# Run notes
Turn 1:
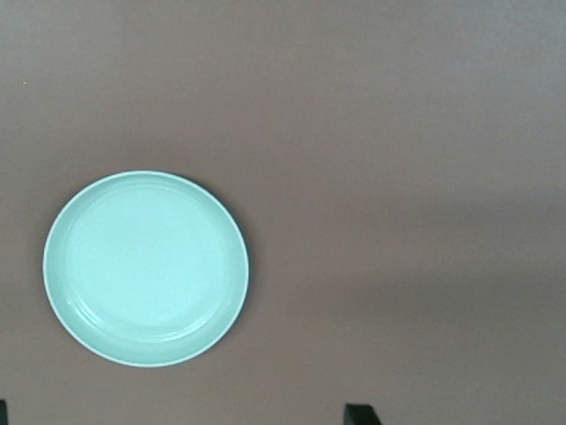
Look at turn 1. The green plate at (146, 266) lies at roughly 55.9cm from the camera.
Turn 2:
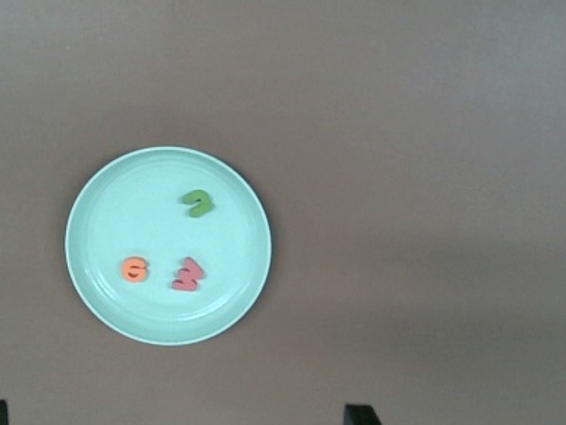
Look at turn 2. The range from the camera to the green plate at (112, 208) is 54.6cm.
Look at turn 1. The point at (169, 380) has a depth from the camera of 59.2cm.
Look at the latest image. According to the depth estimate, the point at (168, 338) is 56.5cm from the camera.
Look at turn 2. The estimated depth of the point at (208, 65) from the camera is 53.1cm.
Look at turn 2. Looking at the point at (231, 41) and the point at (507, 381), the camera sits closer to the point at (231, 41).
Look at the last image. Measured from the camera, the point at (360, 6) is 53.2cm away.
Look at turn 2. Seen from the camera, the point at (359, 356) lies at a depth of 60.6cm.
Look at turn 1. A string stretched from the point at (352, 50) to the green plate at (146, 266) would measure 28.6cm.
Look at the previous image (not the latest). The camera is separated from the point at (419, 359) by 61.0cm.
